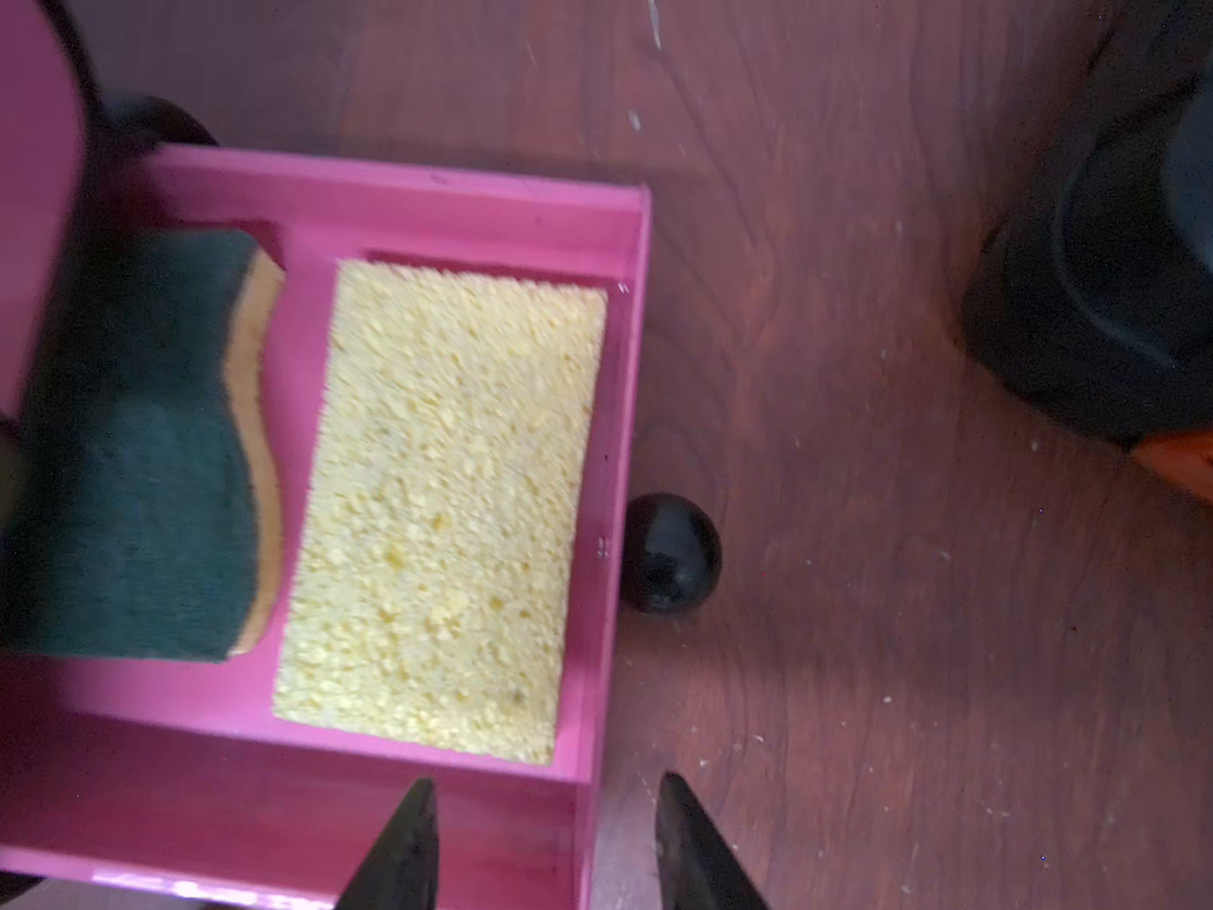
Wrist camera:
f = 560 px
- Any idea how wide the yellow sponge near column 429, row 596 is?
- 7.5 centimeters
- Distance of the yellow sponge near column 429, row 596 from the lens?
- 15.5 centimeters
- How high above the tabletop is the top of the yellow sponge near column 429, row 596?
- 2.3 centimeters
